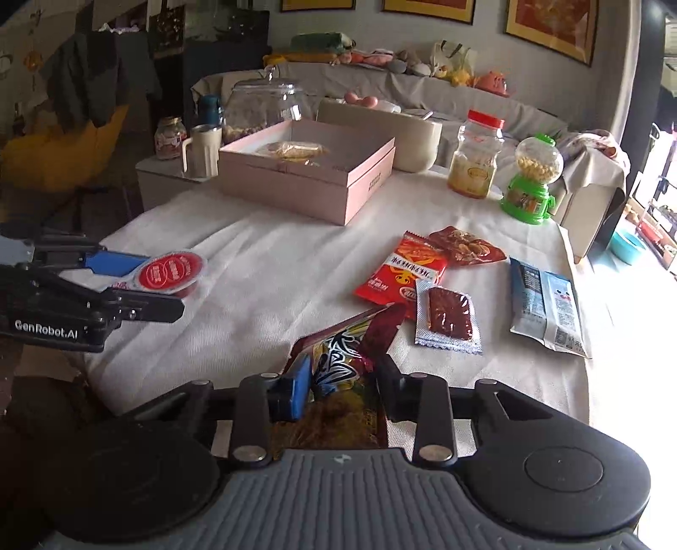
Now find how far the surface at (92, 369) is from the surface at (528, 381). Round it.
Approximately 35 centimetres
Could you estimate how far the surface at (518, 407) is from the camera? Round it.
Approximately 7 centimetres
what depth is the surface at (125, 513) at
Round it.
Approximately 3 centimetres
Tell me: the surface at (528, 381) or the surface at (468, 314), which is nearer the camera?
The surface at (528, 381)
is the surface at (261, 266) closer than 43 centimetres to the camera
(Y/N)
Y
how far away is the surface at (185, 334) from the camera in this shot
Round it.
Approximately 23 centimetres
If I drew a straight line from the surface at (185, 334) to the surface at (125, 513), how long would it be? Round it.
Approximately 21 centimetres
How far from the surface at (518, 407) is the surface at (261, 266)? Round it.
Approximately 27 centimetres
